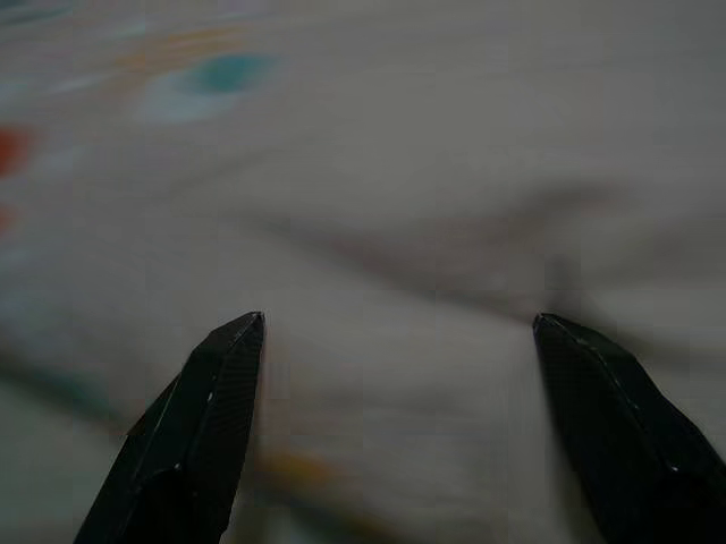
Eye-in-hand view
[request] Could you estimate how far the point at <661, 360> is from the camera? Roughly is fine.
[reply] About 96 mm
[request] depth of the cloth @ <397, 204>
Roughly is fine.
[reply] About 113 mm
[request] What's the distance to the point at <203, 209> from the camera position? Roughly is fine.
[reply] About 131 mm
[request] Depth order question: does the point at <407, 474> come after the point at <128, 360> going away from the camera?
[reply] No
[request] Depth of the point at <319, 342> from the viewer? Roughly is fine.
[reply] About 110 mm
[request] What is the direct line distance between the cloth @ <397, 204> and the point at <661, 360>? Roughly is fine.
[reply] About 66 mm
[request] What's the camera depth reading for the point at <647, 292>? Roughly is fine.
[reply] About 100 mm
